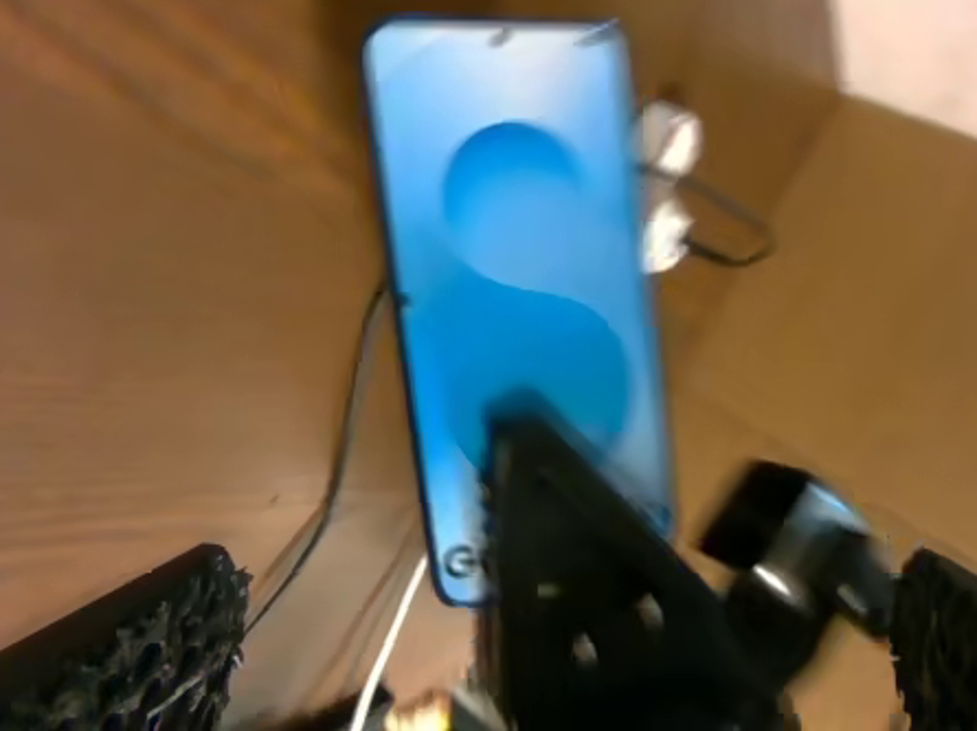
Is the gap between the fingertips and the phone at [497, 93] smaller than 21cm?
yes

